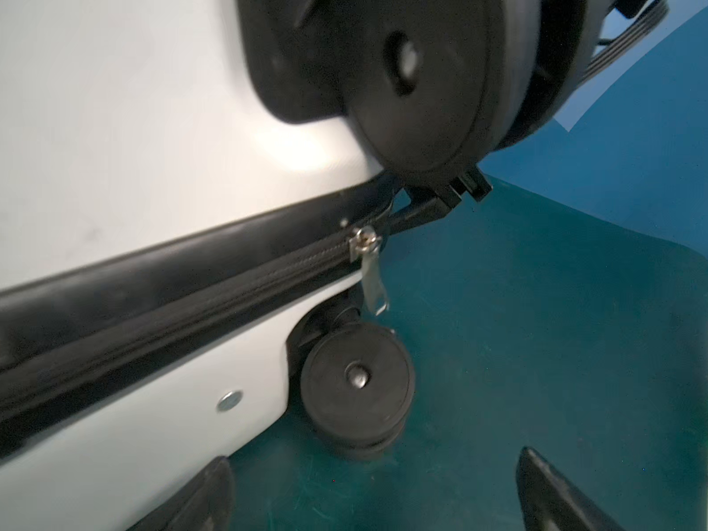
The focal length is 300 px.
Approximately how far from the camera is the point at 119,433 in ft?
0.279

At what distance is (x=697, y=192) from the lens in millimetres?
337

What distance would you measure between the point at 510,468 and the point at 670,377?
0.158 metres

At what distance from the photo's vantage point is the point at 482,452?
158 millimetres

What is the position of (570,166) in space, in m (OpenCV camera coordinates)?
(0.303, -0.129, 0.402)

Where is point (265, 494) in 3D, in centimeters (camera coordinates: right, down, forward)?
(-4.2, 10.2, 14.0)

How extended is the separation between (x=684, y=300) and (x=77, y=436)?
43.2 cm

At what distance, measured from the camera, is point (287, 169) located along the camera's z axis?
0.088 metres

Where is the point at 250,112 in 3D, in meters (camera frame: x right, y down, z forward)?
(-0.026, -0.035, 0.078)

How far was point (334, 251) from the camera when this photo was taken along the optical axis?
11.1cm

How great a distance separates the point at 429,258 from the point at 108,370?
0.243 metres

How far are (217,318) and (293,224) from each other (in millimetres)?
34

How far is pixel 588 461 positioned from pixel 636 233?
0.318 m

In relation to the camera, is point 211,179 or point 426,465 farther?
point 426,465

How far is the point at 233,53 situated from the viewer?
0.071 meters

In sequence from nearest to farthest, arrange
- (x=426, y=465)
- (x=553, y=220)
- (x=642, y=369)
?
(x=426, y=465) < (x=642, y=369) < (x=553, y=220)

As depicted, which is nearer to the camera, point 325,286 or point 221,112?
point 221,112

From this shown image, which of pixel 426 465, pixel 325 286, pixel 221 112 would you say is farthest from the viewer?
pixel 426 465

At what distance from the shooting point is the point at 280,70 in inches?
3.10

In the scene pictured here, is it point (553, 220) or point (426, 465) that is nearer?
point (426, 465)

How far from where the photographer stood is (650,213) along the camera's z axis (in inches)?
14.52

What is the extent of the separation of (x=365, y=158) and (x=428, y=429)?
143 millimetres
